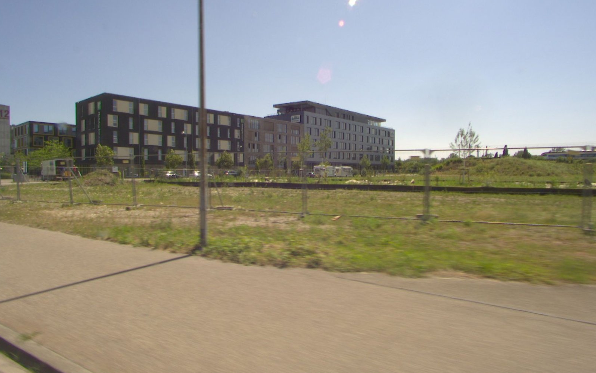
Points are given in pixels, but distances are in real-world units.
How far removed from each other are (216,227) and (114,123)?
237ft

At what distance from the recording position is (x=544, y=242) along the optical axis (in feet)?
25.5

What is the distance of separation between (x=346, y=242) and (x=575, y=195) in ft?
72.1

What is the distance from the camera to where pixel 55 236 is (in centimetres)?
816

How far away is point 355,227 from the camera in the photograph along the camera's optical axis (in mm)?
8595

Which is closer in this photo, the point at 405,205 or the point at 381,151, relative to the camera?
the point at 381,151

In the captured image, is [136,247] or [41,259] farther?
[136,247]

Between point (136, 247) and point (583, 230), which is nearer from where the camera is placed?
point (136, 247)

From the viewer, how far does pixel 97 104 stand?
73.0 metres

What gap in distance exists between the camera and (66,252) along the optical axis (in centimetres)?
653

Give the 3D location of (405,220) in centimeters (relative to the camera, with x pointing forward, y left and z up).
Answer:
(1016, -296, -90)

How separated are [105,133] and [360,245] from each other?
75150mm

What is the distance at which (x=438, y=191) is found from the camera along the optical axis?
87.8ft

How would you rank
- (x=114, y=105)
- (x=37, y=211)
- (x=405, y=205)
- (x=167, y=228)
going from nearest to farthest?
(x=167, y=228) → (x=37, y=211) → (x=405, y=205) → (x=114, y=105)

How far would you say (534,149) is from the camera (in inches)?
353

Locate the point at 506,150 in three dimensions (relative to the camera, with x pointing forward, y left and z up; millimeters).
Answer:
(9171, -5137, 854)

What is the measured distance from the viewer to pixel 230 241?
696 cm

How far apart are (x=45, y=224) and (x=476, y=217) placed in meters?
12.3

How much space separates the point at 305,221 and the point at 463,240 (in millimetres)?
4104

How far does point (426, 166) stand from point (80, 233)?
8684 mm

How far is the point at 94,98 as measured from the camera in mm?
73769

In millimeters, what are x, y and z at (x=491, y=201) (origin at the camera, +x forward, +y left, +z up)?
(20166, -10472, -747)

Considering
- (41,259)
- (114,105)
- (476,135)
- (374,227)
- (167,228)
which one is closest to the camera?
(41,259)
